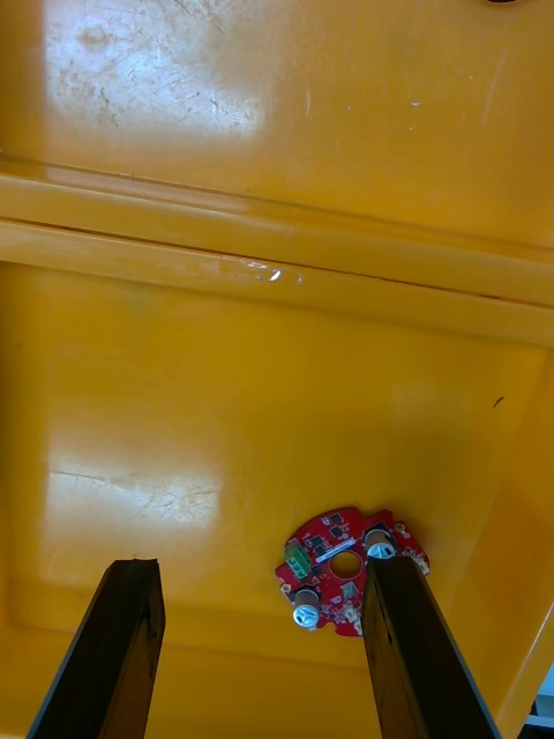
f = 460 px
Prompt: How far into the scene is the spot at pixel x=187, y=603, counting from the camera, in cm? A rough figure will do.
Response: 31 cm

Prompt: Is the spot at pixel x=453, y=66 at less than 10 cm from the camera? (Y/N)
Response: N

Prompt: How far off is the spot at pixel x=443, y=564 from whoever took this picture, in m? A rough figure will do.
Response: 0.29 m

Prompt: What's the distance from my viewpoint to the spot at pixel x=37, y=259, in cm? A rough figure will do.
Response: 17 cm

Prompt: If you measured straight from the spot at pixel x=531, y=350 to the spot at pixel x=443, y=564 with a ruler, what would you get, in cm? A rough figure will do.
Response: 15 cm

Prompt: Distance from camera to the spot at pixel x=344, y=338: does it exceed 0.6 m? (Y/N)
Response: N

